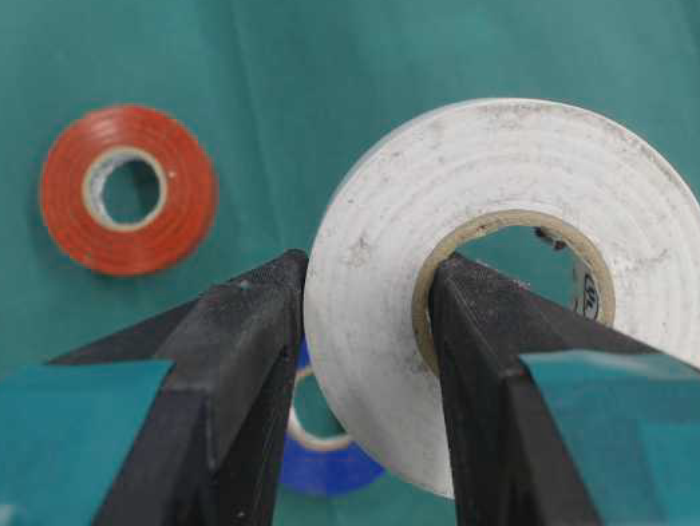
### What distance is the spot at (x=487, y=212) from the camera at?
145 millimetres or so.

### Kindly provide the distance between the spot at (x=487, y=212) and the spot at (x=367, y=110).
I'd say 260 millimetres.

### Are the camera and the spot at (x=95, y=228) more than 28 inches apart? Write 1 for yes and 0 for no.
0

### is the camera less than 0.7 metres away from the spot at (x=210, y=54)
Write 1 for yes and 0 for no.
1

